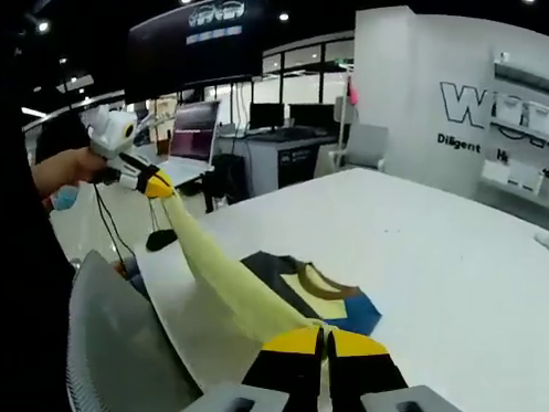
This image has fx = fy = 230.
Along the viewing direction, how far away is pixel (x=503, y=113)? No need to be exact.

Measured from the camera, pixel (x=503, y=113) is 1.1 meters away.

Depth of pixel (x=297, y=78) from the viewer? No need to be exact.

Pixel (x=297, y=78) sits 4.0 meters from the camera.

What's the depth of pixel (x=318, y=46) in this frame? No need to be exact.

By my estimate, pixel (x=318, y=46) is 3.4 meters from the camera.

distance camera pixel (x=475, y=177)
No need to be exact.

In this image, the depth of pixel (x=475, y=177) is roughly 1.8 meters.

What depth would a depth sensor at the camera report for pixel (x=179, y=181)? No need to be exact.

The estimated depth of pixel (x=179, y=181) from the camera is 0.7 meters.

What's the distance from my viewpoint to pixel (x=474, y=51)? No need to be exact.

Pixel (x=474, y=51) is at a depth of 1.4 meters.

